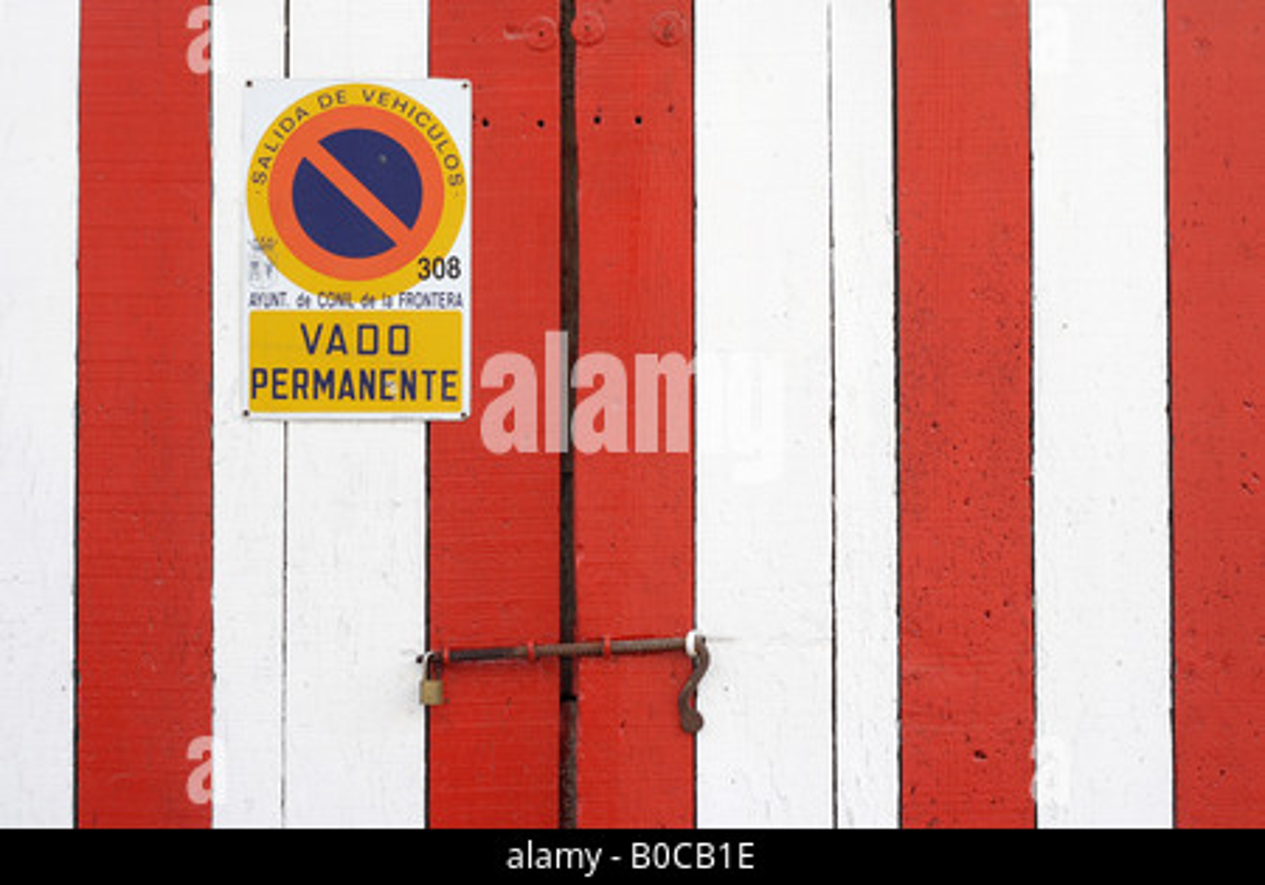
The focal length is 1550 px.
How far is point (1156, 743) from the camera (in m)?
2.072
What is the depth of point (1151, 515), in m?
2.067
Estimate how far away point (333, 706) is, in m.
2.059
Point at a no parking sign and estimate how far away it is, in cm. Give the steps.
Pixel: (358, 251)
Endpoints: (358, 85), (358, 417)
Size in the image = 417 - 85 = 332 px
Actual size: about 44.0 cm
Distance from the camera = focal length * actual size / size in the image = 1550 * 44.0 / 332 = 205.4 cm
